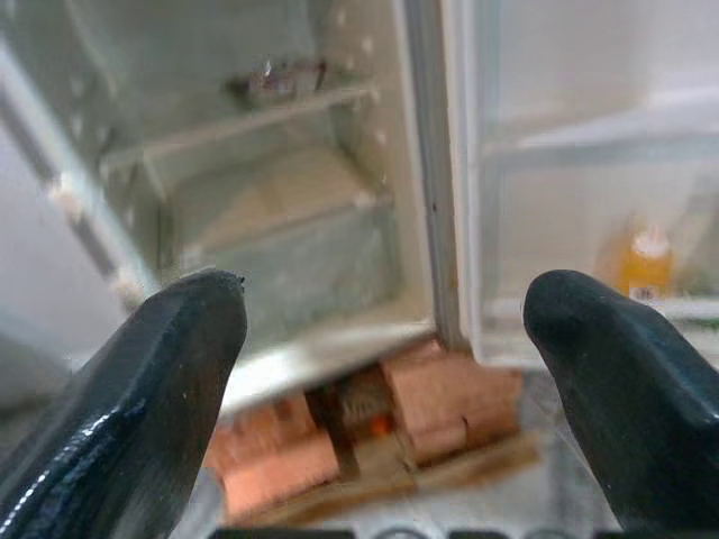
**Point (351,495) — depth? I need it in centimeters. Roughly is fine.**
79 centimeters.

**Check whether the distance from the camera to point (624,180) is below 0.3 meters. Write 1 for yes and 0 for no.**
0

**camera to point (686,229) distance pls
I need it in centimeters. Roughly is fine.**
55 centimeters.

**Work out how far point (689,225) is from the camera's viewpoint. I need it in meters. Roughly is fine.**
0.54 meters.

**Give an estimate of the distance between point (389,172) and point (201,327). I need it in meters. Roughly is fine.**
0.65 meters.

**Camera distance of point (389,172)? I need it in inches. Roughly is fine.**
28 inches.

